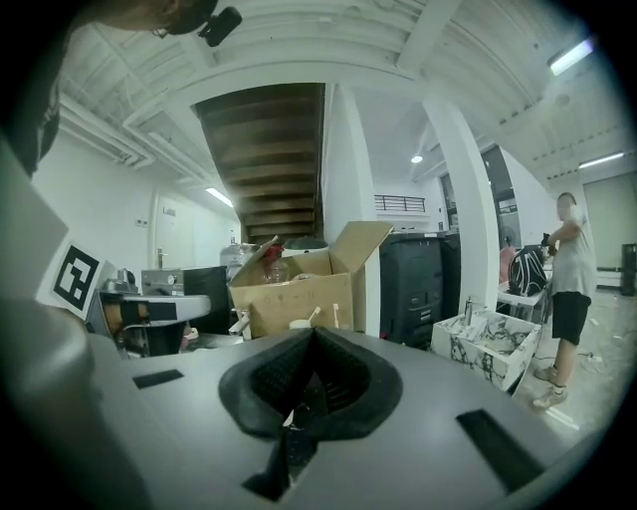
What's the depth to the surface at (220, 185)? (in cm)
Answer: 257.9
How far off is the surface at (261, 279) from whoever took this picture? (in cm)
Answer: 99.8
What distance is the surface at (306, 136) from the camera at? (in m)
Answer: 1.465
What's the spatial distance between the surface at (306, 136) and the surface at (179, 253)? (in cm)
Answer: 282.8
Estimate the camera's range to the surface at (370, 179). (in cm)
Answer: 86.3
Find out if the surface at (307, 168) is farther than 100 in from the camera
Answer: No
